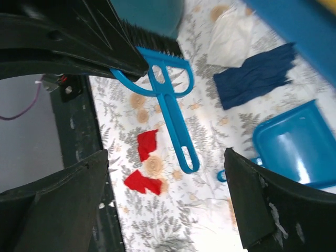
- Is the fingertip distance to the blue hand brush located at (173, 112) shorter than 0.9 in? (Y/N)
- N
